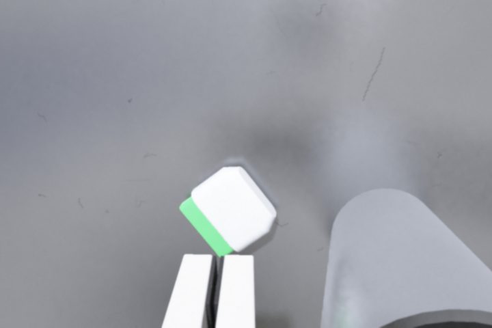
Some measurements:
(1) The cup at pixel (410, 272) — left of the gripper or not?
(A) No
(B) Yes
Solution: A
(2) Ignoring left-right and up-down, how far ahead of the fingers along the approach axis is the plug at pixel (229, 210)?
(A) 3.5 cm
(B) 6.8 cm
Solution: B
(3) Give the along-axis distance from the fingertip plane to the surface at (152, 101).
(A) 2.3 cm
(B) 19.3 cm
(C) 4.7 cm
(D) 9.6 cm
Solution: D
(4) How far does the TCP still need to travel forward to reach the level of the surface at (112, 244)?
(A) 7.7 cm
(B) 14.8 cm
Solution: A
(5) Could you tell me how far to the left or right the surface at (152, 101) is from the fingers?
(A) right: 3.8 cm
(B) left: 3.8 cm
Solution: B
